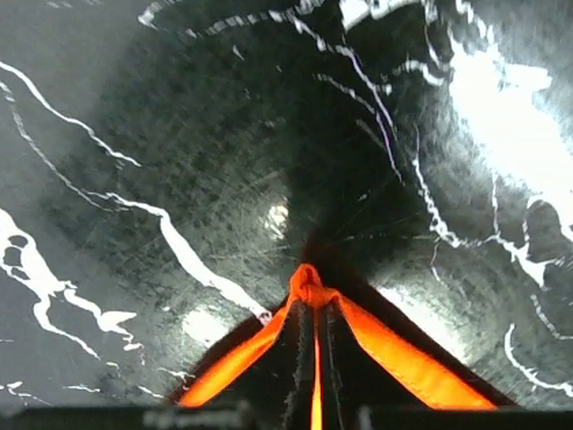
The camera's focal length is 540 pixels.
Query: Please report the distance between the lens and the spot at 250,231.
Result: 14.9 centimeters
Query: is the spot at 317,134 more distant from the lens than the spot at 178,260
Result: No
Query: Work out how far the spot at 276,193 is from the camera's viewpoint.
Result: 14.4 centimeters
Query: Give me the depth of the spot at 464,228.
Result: 13.9 centimeters
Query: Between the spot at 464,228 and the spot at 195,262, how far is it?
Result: 7.6 centimeters
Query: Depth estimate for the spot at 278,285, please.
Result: 15.5 centimeters
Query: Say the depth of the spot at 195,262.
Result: 15.6 centimeters
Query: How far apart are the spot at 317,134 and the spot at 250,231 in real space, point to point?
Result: 3.3 centimeters
